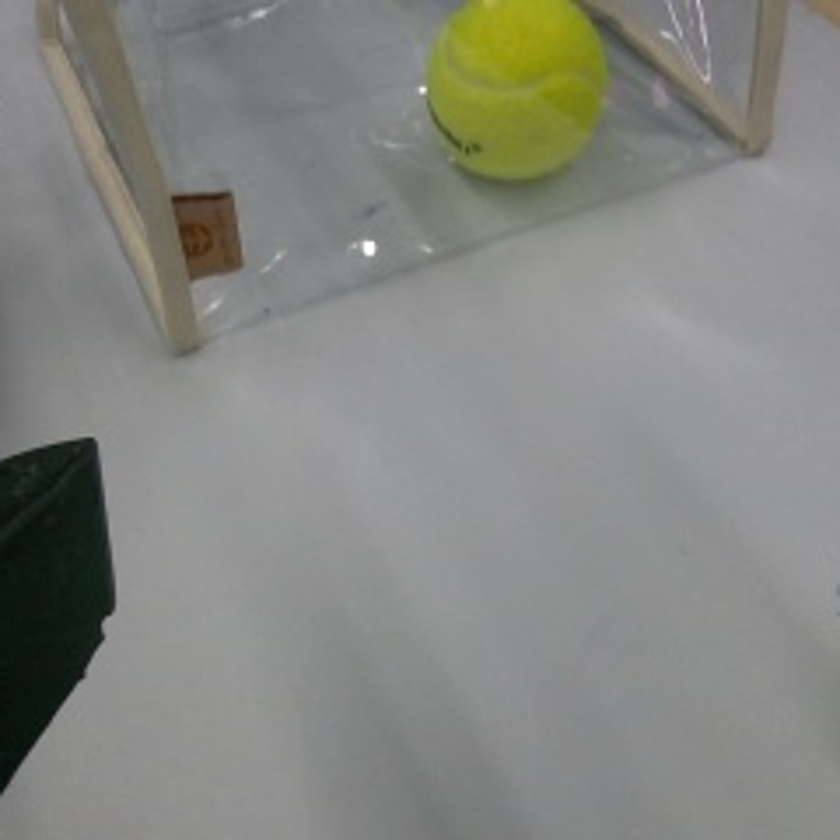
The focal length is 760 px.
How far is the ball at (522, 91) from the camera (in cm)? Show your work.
Real span ~ 6.2 cm
Opposite edges: (428, 91), (607, 91)
Span in the image = 607 - 428 = 179 px
Depth = focal length * real span / span in the image = 760 * 6.2 / 179 = 26.3 cm
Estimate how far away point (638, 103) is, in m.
0.333
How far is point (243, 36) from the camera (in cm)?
36.2
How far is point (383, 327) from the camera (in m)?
0.263
